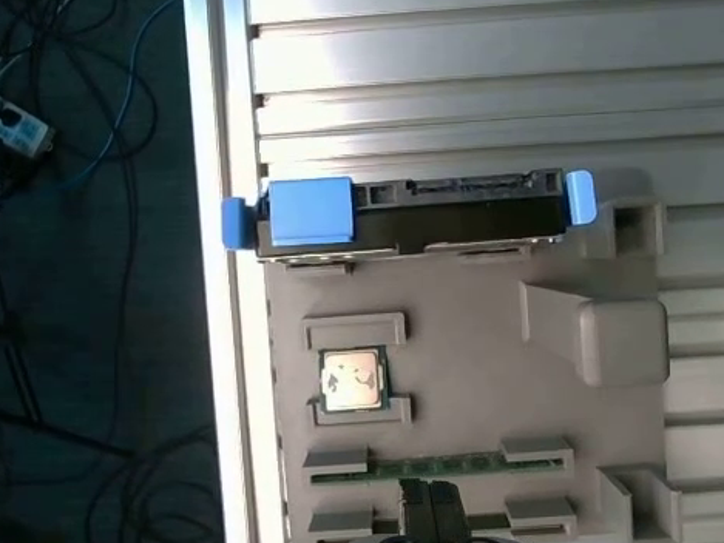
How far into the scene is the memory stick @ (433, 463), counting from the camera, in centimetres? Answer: 34.0 centimetres
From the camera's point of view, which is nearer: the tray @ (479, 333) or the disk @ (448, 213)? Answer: the disk
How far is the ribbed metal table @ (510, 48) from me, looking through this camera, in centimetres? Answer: 34.3 centimetres
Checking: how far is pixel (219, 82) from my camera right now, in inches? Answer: 14.1 inches
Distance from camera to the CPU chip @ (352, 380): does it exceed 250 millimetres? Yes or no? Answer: yes
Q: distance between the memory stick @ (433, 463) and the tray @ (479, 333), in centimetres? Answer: 7.7 centimetres
